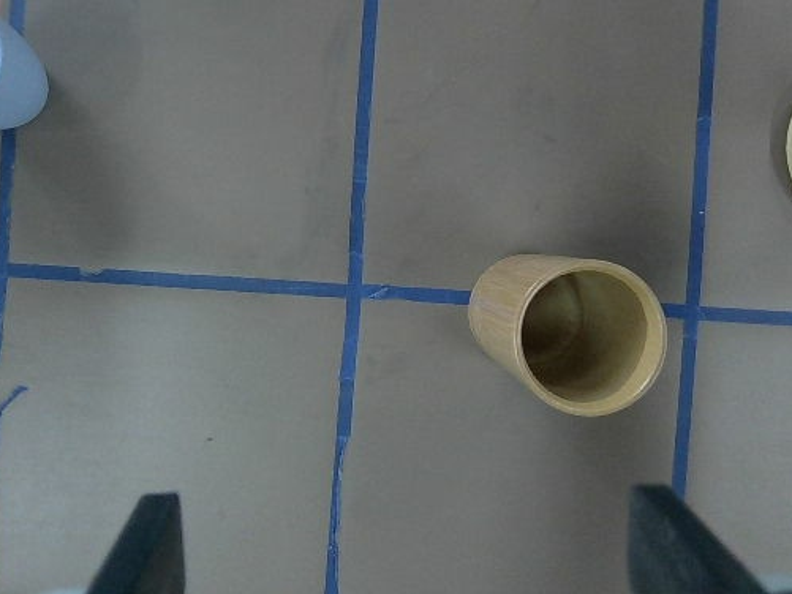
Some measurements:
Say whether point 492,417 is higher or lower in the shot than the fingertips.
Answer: In the shot, point 492,417 appears higher than the fingertips.
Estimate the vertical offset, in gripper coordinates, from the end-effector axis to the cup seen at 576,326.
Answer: In the gripper frame, the vertical correction needed to align with the cup seen at 576,326 is 4 centimeters down.
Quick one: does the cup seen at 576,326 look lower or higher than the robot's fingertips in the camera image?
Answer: In the camera image, the cup seen at 576,326 appears higher than the robot's fingertips.
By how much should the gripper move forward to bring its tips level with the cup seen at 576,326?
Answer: In the gripper's forward direction, the gap from the tips to the cup seen at 576,326 measures 34 centimeters.
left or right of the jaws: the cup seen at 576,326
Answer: With the gripper as reference, the cup seen at 576,326 sits to the right.
